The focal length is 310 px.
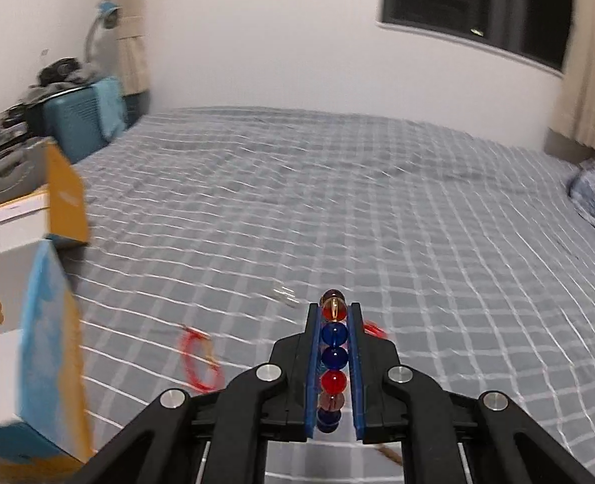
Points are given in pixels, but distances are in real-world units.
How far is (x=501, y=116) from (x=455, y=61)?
0.288m

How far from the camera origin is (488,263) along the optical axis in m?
0.469

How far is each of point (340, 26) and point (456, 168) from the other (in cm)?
65.7

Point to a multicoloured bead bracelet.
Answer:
(333, 365)

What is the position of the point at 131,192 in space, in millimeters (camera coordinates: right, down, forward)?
(-409, -118, 674)

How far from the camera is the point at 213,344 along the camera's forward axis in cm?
32.4

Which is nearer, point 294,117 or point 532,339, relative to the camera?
point 532,339

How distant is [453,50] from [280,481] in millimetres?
1255

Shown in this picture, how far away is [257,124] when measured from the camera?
102.6cm

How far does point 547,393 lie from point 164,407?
38.6 cm

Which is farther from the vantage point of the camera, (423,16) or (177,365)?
(423,16)

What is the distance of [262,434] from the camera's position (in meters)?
0.067

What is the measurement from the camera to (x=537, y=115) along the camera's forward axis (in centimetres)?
89.1

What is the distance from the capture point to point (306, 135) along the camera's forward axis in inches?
37.71

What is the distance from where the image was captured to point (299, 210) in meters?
0.620

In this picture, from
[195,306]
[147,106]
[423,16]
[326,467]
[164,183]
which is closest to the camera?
[326,467]

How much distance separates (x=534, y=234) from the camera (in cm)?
55.7

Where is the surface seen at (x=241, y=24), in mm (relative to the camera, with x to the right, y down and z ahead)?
(-243, -821, 959)
